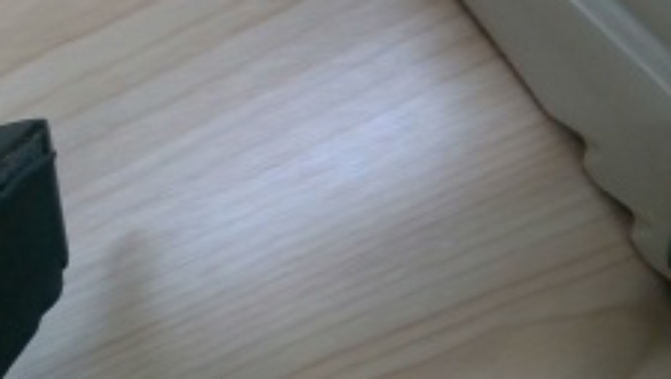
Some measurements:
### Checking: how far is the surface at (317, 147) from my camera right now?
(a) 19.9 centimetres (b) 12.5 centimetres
(b)

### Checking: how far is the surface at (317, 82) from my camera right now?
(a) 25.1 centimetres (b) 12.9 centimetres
(b)

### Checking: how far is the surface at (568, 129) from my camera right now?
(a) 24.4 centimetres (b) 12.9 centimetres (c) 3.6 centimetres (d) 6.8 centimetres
(b)

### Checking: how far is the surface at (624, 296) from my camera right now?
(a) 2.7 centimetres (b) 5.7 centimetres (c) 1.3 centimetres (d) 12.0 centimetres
(d)

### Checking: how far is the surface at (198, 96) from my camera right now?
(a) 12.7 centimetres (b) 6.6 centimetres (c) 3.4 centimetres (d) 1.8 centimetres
(a)

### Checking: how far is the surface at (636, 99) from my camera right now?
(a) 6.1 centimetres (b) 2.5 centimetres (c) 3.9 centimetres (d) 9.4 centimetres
(d)

